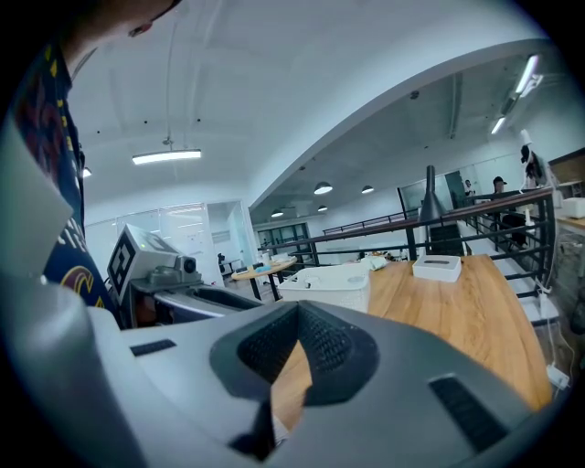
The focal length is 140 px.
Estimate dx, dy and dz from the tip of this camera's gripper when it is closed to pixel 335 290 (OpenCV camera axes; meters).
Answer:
(0.138, 0.154, 0.345)

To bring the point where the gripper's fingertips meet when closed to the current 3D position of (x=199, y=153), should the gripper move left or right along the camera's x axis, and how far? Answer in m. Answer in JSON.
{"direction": "left", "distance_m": 1.700}

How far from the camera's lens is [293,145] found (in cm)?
192.4

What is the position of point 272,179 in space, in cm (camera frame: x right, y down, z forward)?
(-49.6, -99.9, 253.2)

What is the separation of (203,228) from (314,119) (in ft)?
10.23

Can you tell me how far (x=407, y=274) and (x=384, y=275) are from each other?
12.0 cm

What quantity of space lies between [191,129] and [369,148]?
15.923 feet

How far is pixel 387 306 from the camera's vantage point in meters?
0.40

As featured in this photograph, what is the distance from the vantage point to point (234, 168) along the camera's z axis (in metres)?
3.38

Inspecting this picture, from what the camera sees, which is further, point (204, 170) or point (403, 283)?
point (204, 170)

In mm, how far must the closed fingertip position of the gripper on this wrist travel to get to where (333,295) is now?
420

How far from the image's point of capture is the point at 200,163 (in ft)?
9.06

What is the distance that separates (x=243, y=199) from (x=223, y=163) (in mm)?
1121

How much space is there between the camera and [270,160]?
8.290 ft

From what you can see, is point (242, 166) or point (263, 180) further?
point (242, 166)

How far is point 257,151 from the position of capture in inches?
111.03

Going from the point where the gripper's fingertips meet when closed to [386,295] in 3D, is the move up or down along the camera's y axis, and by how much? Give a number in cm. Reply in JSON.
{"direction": "down", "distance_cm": 20.7}

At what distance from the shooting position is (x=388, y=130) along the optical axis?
9.691ft

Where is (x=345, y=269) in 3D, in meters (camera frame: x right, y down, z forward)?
(0.239, 0.192, 0.661)

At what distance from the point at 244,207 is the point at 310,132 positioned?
2556 millimetres

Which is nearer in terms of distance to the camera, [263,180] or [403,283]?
[403,283]

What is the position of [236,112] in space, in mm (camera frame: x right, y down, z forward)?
(-1166, -2219, 1965)

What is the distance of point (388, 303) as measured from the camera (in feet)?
1.38

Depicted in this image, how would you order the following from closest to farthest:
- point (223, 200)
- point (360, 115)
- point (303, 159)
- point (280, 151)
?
point (360, 115)
point (303, 159)
point (280, 151)
point (223, 200)

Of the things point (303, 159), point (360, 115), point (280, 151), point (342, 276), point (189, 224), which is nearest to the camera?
point (342, 276)

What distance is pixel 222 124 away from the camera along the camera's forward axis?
83.93 inches

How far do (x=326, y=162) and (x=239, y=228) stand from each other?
140.22 inches
